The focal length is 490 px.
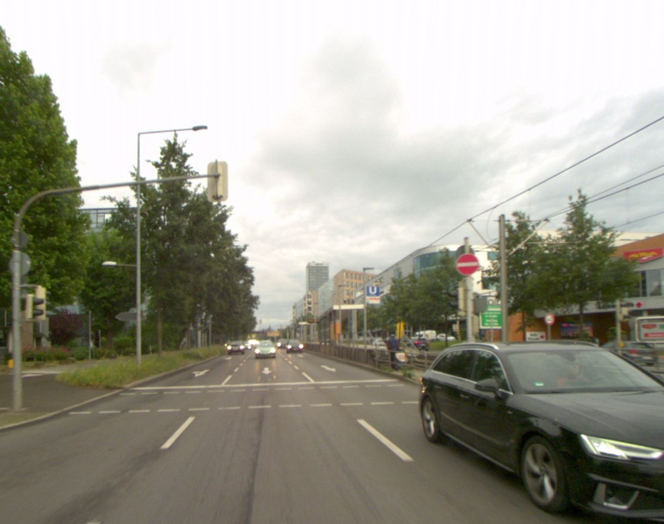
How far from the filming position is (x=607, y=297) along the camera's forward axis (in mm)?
43066

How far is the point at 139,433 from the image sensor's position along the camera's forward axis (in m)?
8.41

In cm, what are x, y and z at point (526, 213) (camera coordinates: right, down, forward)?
(1901, -434, 5503)

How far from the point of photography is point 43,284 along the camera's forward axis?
839 inches

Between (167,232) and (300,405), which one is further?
(167,232)

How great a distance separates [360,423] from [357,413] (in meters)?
1.33

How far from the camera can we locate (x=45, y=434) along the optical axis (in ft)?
27.4

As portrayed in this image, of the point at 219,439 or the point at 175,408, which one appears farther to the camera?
the point at 175,408

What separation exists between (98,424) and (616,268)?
4184cm

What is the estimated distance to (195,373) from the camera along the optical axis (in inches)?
938

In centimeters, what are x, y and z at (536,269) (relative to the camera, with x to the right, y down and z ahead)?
(1980, 125, 5362)

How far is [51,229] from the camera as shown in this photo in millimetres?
22296

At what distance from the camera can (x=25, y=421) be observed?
9.71 metres

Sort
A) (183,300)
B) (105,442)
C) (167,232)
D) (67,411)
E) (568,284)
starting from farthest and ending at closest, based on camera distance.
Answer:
(568,284)
(167,232)
(183,300)
(67,411)
(105,442)

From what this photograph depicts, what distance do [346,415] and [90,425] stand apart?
5410 millimetres

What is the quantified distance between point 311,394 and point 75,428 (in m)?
7.06

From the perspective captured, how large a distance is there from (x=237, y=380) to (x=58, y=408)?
841 centimetres

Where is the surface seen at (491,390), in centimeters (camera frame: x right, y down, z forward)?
(218, 184, 712)

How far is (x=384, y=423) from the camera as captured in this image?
9346mm

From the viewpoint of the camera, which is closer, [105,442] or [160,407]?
[105,442]

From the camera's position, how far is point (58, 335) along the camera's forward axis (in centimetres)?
6176

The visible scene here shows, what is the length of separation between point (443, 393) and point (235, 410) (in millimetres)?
6205

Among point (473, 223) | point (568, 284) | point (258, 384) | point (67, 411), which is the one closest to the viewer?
point (67, 411)
